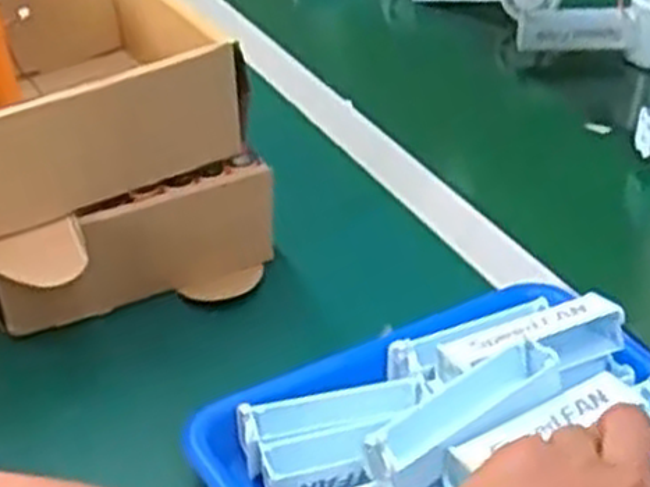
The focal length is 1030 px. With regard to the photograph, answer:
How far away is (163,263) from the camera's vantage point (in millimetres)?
656

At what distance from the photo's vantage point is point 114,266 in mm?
640

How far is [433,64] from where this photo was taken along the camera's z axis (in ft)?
3.68

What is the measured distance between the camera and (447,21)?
3.557 ft

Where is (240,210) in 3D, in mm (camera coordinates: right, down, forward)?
(-54, -20, 660)

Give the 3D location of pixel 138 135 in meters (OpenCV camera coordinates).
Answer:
(-0.106, -0.061, 0.593)

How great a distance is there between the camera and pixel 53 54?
2.448 ft

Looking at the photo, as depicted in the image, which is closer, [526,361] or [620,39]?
[526,361]

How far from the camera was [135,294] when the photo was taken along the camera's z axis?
66.0cm

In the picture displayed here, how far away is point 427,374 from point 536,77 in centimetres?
51.0

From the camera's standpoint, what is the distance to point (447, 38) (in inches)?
43.04

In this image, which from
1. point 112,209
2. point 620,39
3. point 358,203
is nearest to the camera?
point 112,209

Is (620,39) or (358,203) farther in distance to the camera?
(620,39)

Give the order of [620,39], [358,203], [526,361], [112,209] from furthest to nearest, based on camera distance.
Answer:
1. [620,39]
2. [358,203]
3. [112,209]
4. [526,361]

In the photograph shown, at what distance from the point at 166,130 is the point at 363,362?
175 mm

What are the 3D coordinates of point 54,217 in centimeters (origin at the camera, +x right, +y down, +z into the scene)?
(-15.6, -1.4, 59.5)

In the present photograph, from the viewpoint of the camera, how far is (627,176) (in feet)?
2.66

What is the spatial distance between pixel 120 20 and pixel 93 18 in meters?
0.02

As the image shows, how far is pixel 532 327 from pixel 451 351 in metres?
0.04

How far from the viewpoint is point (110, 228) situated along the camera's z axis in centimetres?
62.7

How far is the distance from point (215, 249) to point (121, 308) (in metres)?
0.07

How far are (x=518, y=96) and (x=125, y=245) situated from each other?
51.5 cm
